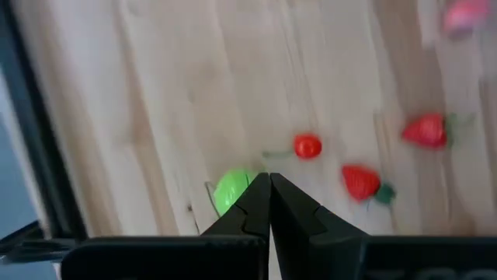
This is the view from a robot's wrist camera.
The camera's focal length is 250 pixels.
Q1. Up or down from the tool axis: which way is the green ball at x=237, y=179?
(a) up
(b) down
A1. b

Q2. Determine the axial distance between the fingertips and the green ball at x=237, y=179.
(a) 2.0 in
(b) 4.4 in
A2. b

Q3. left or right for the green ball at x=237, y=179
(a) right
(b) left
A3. b

